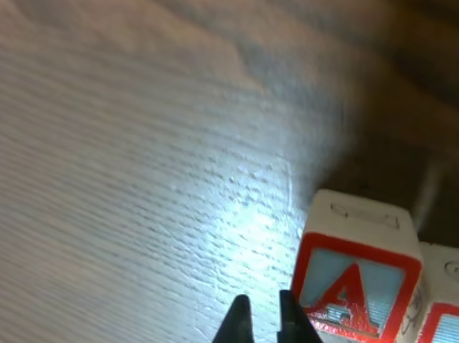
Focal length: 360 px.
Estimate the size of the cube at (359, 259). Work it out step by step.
Physical size ≈ 4.1 cm
Endpoints: (338, 335), (376, 202)
Size in pixels = sqrt((376 - 338)^2 + (335 - 202)^2) = 138 px
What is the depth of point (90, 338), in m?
0.173
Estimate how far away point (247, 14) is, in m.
0.104
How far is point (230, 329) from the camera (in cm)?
7.4
